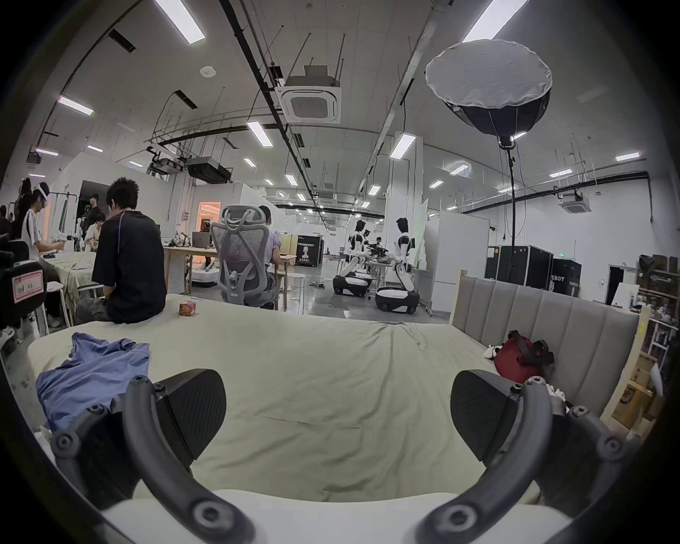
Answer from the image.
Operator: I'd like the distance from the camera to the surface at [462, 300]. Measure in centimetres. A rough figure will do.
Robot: 108 cm
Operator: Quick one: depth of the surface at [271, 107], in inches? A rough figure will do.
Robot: 100 in
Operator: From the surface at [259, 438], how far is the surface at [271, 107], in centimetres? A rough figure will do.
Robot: 399 cm
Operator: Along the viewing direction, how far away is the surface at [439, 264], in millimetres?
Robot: 2878 mm
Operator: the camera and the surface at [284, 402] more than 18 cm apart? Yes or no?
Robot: yes
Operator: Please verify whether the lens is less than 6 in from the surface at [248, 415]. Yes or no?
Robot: no
